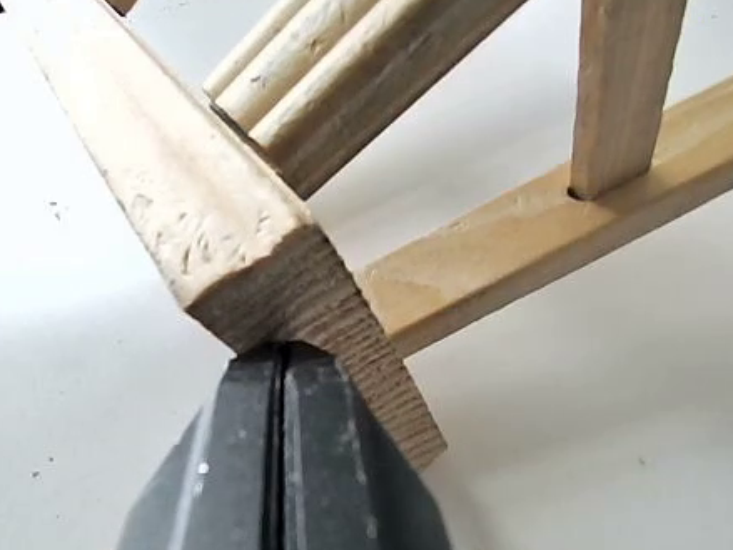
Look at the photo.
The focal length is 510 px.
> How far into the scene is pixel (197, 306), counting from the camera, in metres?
About 0.078 m from the camera.
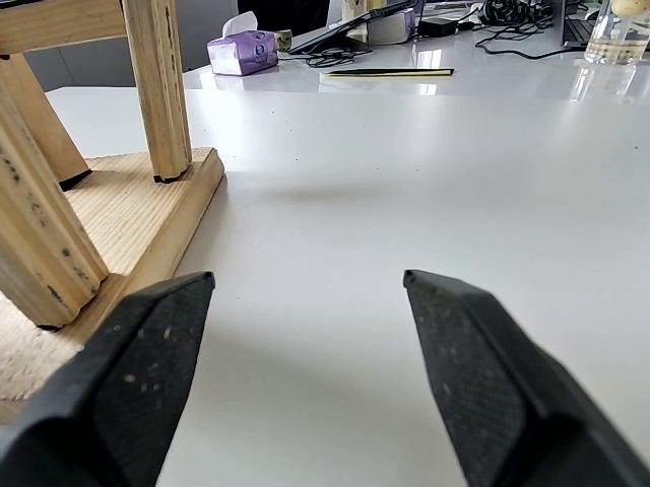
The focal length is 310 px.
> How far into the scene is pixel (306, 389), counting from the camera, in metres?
About 0.130 m from the camera.
